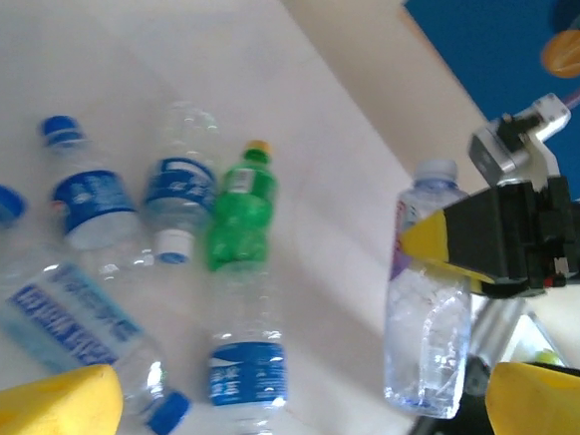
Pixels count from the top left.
1. If air were blown at the bottle at column 428, row 324 from the photo's middle outward, which way would the bottle at column 428, row 324 be pushed, right or left?
right
2. Which side should I shove the bottle at column 428, row 324 from, left or right, so it slides out of the frame across the closer side edge?
left
